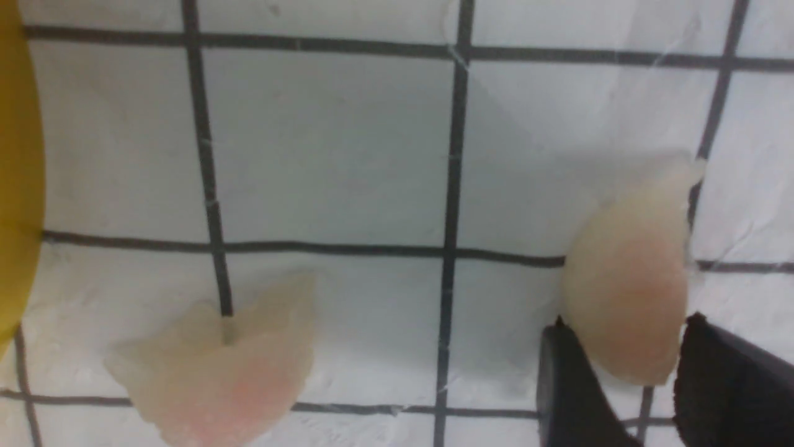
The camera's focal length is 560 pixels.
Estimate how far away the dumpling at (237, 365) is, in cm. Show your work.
Physical size ≈ 4.4 cm
Endpoints: (141, 417), (313, 324)
Apparent size = √((313 − 141)² + (417 − 324)²) = 196 px
Depth = focal length × physical size / apparent size = 560 × 4.4 / 196 = 12.6 cm
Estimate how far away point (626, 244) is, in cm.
11.2
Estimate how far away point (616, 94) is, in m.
0.107
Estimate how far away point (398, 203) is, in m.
0.115
